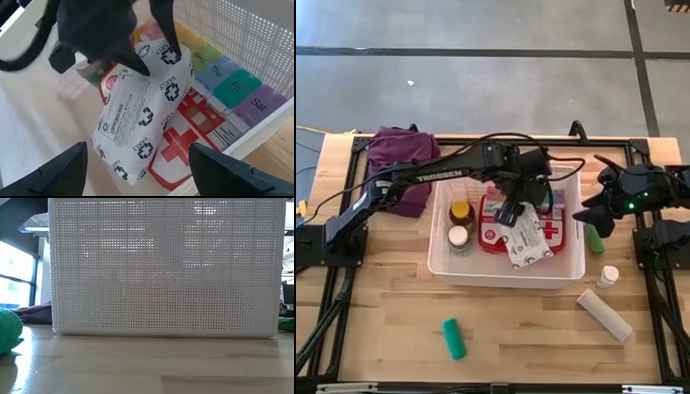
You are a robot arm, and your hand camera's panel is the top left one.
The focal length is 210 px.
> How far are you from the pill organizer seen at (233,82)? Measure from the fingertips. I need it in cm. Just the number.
19.4
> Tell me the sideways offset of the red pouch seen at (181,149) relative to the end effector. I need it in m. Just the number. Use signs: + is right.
+0.068
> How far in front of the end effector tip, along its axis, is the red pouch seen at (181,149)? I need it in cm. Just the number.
14.4
